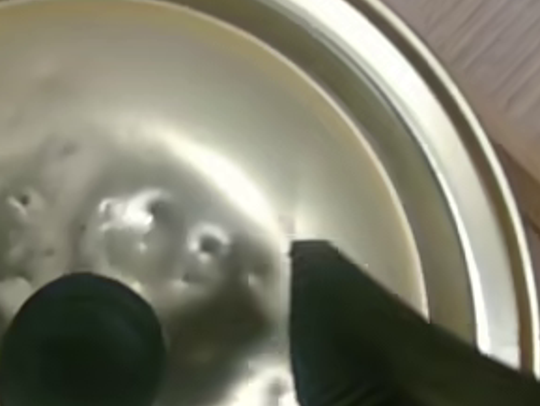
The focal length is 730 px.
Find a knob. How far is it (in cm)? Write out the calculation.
Position in the image: (79, 362)
Edge pixels: (1, 342), (155, 394)
Span in the image = sqrt((155 - 1)**2 + (394 - 342)**2) = 163 px
Actual span ~ 2.5 cm
Distance = focal length * actual span / span in the image = 730 * 2.5 / 163 = 11.2 cm
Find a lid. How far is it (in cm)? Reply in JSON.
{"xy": [150, 94], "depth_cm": 14.0}
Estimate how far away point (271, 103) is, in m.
0.144
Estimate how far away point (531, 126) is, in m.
0.214
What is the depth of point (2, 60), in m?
0.139
